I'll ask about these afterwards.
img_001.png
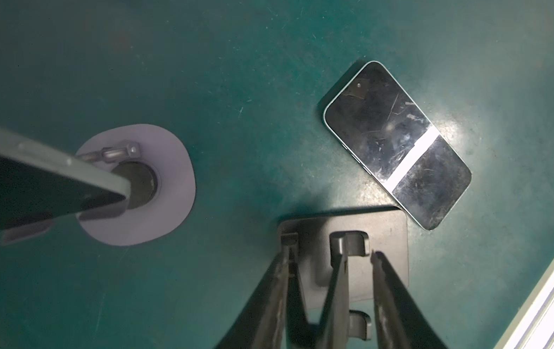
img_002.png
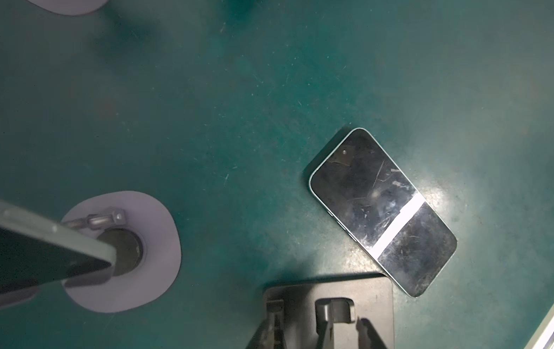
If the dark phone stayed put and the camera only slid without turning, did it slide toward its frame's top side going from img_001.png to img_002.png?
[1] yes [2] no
[1] yes
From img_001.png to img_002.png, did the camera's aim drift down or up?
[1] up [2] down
[1] up
